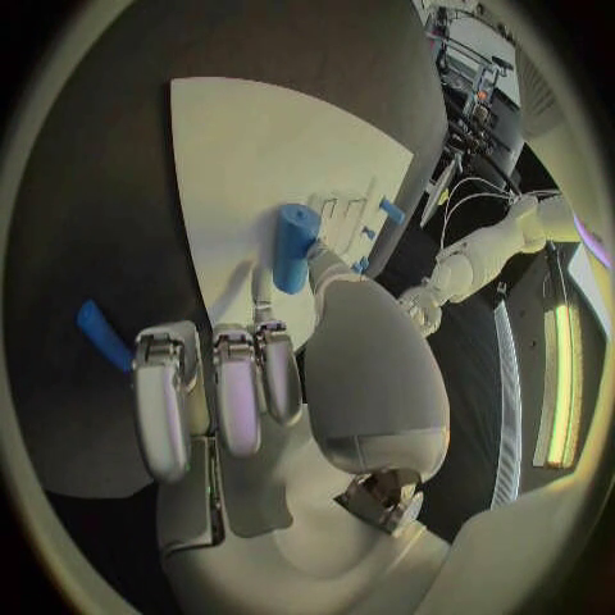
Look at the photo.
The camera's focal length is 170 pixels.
[request] How far does the spot at (258, 142) lie from the point of view of this shot?
[reply] 8.6 cm
[request] Find the depth of the spot at (233, 297).
[reply] 15.5 cm
[request] does the camera sit more than 10 cm from the spot at (203, 309)
(Y/N)
[reply] Y
[request] does the spot at (402, 133) sit closer to the lens than the spot at (431, 327) does
(Y/N)
[reply] Y
[request] depth from camera for the spot at (162, 199)
[reply] 6.8 cm
[request] Need depth of the spot at (442, 332) from the camera.
[reply] 125.0 cm
